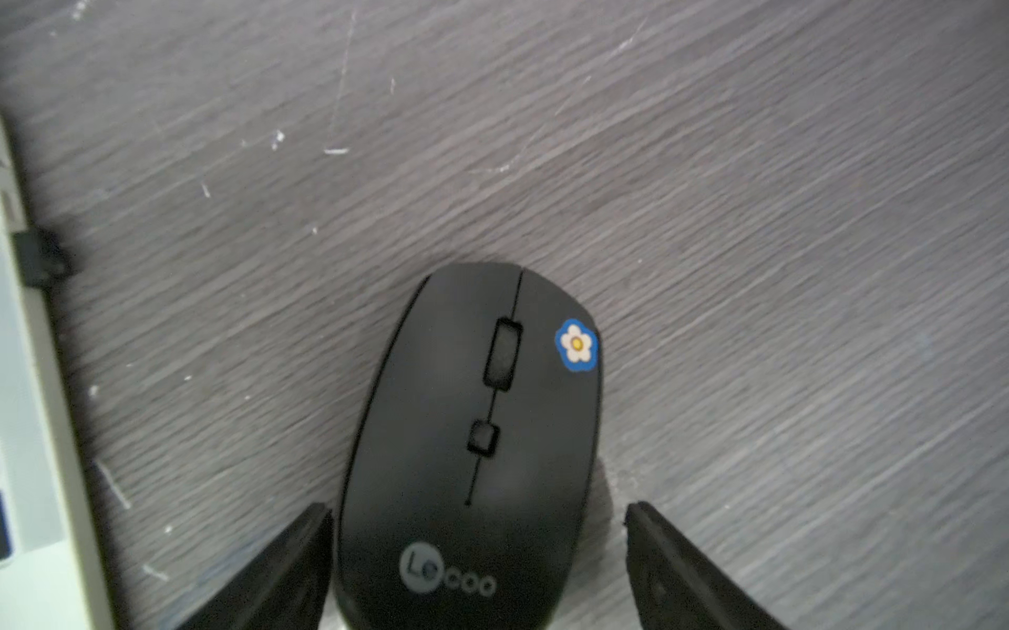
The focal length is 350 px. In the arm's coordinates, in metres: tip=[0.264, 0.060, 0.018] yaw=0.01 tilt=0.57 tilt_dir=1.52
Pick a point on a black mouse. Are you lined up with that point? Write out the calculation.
Black mouse: at (469, 437)
Spot straight below the gripper: (488, 519)
Offset right in the picture ≈ -0.005 m
Offset up in the picture ≈ 0.024 m
Picture right, in the arm's axes = (cos(yaw), sin(yaw)) = (cos(0.01), sin(0.01)) = (1.000, 0.010)
Picture up, in the arm's axes = (-sin(yaw), cos(yaw)) = (-0.010, 1.000)
Move = offset right × picture right + offset up × picture up = -0.005 × (1.000, 0.010) + 0.024 × (-0.010, 1.000) = (-0.005, 0.024) m
New position = tip + move = (0.264, 0.060) + (-0.005, 0.024) = (0.259, 0.084) m
Length of the move = √((-0.005)² + 0.024²) = 0.025 m
Lined up (within 0.02 m)? 0.025 ≥ 0.02, so no
